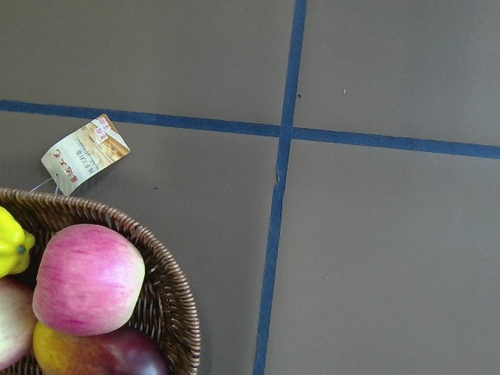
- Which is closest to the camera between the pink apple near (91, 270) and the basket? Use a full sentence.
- Weighing the pink apple near (91, 270) against the basket for camera distance, the nearer is the pink apple.
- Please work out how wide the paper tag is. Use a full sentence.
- Width-wise, the paper tag comes in at 0.04 meters.
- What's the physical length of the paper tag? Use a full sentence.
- The real-world length of the paper tag comes to approximately 0.07 meters.
